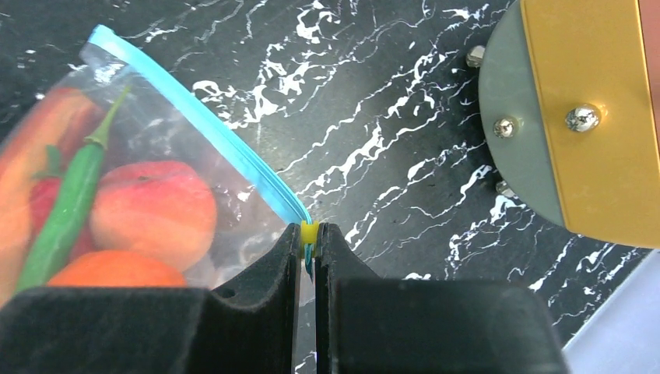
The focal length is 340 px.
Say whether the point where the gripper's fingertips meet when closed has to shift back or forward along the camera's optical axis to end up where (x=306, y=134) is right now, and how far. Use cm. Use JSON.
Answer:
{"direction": "forward", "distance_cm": 18.1}

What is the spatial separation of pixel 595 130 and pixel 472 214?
0.534 feet

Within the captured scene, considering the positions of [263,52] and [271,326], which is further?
[263,52]

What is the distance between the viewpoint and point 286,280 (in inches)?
3.62

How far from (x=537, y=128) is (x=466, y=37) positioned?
0.14 metres

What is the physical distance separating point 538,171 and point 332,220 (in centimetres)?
20.6

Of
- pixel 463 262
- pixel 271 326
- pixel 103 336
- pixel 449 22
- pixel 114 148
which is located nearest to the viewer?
pixel 103 336

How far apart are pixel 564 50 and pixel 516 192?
151 mm

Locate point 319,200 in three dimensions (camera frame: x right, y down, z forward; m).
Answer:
(-0.011, 0.010, 0.339)

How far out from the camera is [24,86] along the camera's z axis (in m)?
0.26

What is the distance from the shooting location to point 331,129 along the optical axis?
338 millimetres

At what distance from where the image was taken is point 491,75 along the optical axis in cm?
33.6

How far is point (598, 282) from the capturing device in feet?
1.57

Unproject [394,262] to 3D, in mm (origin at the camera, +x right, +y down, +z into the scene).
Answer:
(70, 80, 371)

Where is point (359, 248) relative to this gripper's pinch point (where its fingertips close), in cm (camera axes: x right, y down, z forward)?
(3.9, 4.5, 20.8)

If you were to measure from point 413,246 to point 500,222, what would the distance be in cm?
12.4

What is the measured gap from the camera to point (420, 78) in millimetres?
366

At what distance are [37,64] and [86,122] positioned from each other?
7.3 centimetres

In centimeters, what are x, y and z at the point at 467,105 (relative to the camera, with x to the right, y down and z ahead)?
(15.8, -9.8, 38.7)

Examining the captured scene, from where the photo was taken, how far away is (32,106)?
0.852ft

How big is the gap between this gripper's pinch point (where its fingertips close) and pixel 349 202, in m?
0.20

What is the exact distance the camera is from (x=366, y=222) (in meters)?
0.36

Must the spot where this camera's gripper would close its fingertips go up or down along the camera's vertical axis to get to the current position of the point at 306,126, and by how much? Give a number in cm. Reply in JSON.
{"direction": "up", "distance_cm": 7.9}

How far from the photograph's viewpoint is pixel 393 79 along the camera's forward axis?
14.00 inches

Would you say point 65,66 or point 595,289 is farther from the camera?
point 595,289

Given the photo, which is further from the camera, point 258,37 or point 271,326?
point 258,37

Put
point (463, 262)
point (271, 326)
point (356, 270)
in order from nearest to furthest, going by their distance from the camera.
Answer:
point (271, 326), point (356, 270), point (463, 262)
